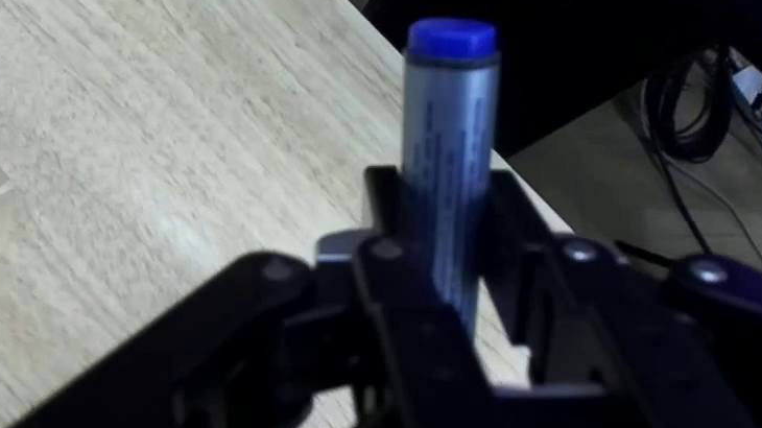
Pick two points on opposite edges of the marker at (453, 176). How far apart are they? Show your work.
Real size ≈ 1.8 cm
Opposite edges: (401, 174), (488, 178)
Size in pixels = √((488 - 401)² + (178 - 174)²) = 87 px
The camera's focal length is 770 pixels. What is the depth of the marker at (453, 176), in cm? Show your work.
Depth = focal length × real size / size in pixels = 770 × 1.8 / 87 = 15.9 cm
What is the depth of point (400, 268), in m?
0.123
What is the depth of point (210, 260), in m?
0.349
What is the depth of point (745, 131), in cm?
134.7
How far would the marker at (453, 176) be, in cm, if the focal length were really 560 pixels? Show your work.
Depth = focal length × real size / size in pixels = 560 × 1.8 / 87 = 11.6 cm
